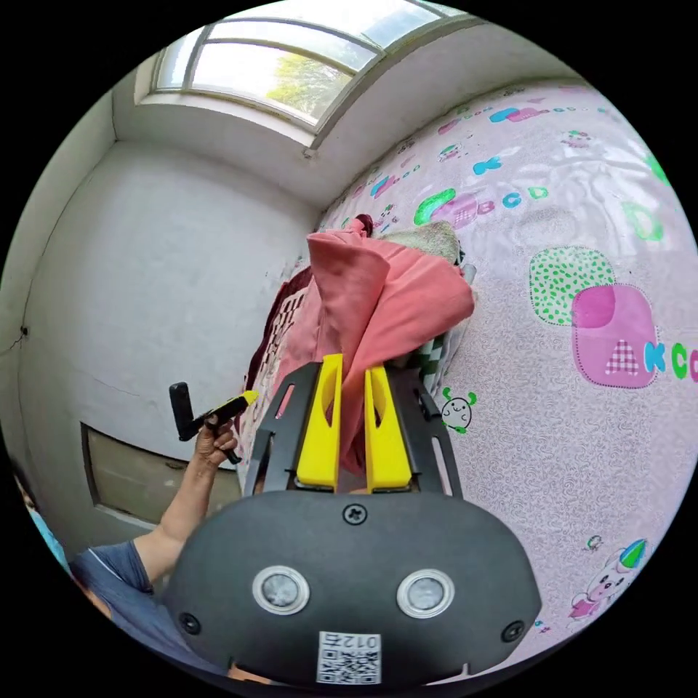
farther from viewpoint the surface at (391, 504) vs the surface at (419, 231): the surface at (419, 231)
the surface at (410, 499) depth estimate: 4.8 centimeters
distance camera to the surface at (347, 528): 4.2 centimeters
